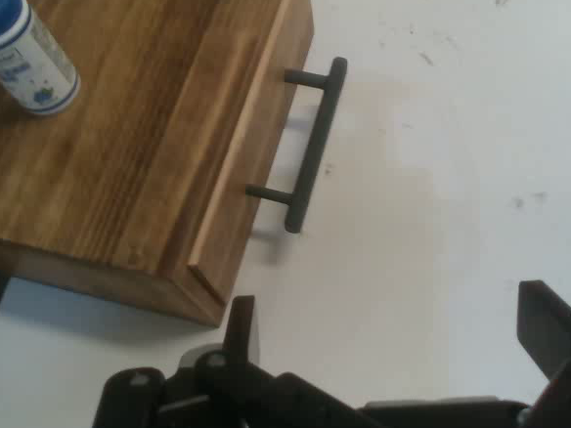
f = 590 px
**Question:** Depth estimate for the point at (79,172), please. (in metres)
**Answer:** 0.46

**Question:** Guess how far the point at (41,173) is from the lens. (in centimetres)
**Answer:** 47

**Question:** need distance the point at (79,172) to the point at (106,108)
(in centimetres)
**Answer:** 6

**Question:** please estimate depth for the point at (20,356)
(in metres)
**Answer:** 0.55

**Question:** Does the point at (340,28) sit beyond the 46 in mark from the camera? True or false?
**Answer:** False

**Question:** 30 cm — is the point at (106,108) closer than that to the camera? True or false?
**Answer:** False

